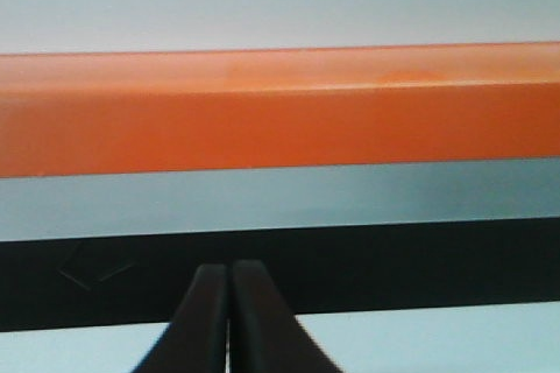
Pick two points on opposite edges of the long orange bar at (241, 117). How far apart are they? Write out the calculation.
True span ≈ 3.1 cm
Edge pixels: (240, 50), (243, 166)
Apparent span = √((243 − 240)² + (166 − 50)²) = 116 px
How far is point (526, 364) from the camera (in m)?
0.20
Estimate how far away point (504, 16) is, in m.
0.16
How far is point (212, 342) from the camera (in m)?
0.09
